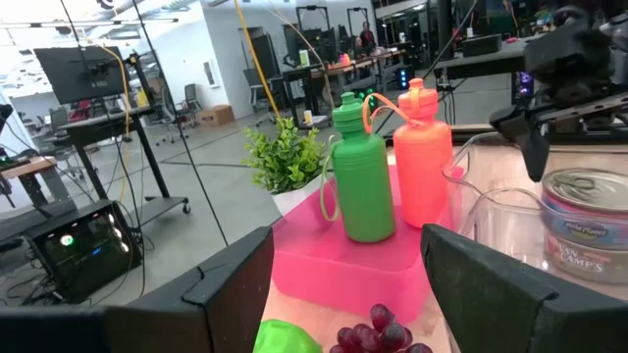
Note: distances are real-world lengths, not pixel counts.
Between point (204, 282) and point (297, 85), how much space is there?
4.397m

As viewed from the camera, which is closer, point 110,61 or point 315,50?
point 110,61

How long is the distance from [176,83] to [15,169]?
4.362 m

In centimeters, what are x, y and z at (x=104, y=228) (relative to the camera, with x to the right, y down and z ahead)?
(-136.8, 31.6, 203.0)

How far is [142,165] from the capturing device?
11.578 feet

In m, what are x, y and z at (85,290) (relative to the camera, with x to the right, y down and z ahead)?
(-1.431, 0.688, 1.948)

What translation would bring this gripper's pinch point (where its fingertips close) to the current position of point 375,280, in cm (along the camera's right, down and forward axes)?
(4.2, 7.0, 17.1)

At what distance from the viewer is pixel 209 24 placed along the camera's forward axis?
5.340 m

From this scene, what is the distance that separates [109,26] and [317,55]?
347.0cm

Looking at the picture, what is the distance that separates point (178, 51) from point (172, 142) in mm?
1740

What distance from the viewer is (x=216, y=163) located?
152.38 inches

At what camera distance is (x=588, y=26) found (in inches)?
11.47

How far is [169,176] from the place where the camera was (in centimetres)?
383.0

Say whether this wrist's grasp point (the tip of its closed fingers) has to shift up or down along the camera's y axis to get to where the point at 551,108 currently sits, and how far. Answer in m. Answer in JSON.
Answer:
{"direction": "up", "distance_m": 0.097}

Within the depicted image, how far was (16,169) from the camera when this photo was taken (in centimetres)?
175.9

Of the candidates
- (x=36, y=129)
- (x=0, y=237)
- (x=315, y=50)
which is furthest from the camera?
(x=315, y=50)

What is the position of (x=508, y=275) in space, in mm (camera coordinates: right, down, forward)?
(41, 20, 67)

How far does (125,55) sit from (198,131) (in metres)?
2.996

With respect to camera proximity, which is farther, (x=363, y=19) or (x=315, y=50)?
(x=363, y=19)

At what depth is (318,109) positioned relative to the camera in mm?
4287

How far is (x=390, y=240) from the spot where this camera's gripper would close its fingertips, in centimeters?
33.3

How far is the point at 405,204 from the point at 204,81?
592.3 cm

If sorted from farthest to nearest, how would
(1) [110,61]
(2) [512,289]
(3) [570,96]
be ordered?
(1) [110,61] → (3) [570,96] → (2) [512,289]

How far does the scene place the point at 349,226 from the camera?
1.399 ft

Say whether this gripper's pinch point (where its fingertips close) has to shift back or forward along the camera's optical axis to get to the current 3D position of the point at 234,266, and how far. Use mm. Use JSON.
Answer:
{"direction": "back", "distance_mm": 35}

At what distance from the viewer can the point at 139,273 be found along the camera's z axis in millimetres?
2020
